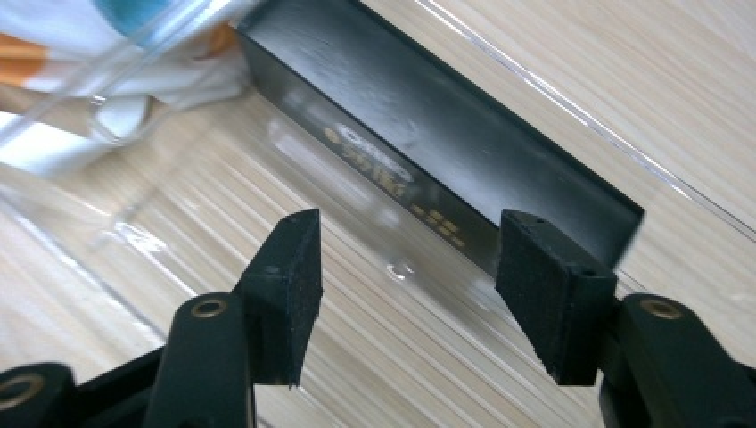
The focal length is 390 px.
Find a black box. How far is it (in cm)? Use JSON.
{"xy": [444, 148], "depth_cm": 15.8}
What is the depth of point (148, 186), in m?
0.20
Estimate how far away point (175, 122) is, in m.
0.21
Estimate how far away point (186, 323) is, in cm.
6.2
